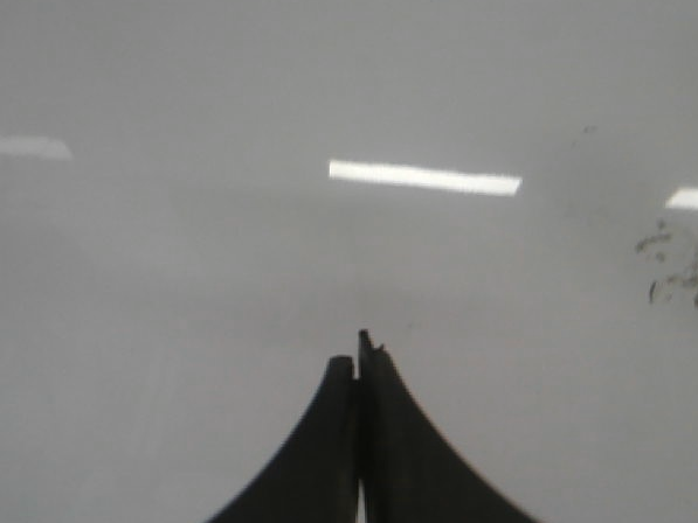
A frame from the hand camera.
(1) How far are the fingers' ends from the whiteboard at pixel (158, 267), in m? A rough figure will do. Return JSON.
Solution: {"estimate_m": 0.30}
